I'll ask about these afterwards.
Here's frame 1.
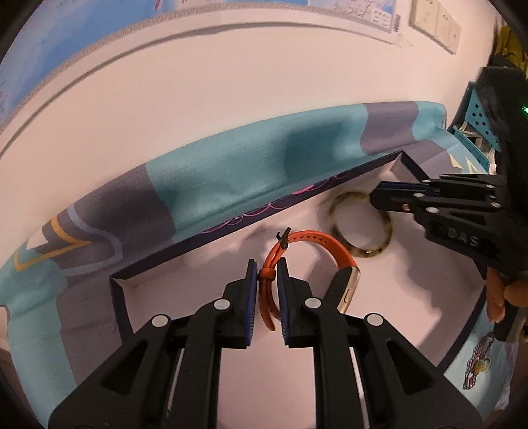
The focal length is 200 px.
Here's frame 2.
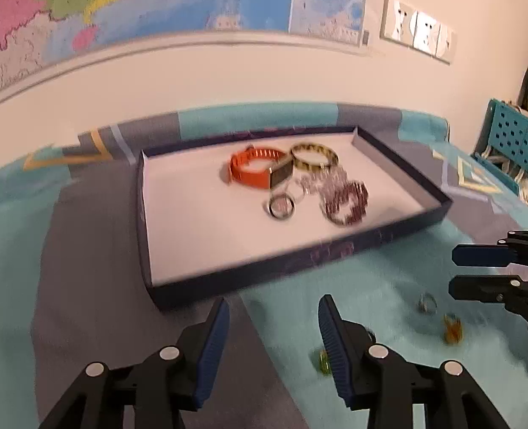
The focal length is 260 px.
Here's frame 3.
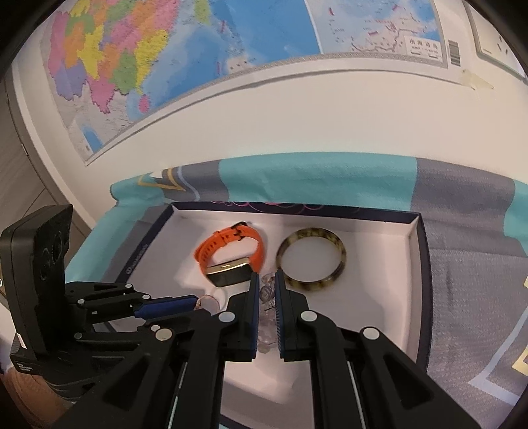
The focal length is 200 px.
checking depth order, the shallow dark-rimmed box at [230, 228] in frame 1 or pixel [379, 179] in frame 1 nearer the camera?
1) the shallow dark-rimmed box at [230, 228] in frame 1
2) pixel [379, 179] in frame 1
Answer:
1)
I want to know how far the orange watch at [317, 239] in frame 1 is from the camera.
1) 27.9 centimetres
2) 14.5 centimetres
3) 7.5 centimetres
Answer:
2)
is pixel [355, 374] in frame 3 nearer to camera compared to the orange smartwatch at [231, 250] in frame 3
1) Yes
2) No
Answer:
1)
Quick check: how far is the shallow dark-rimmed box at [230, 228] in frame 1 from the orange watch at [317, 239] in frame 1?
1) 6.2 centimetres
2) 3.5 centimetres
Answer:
1)
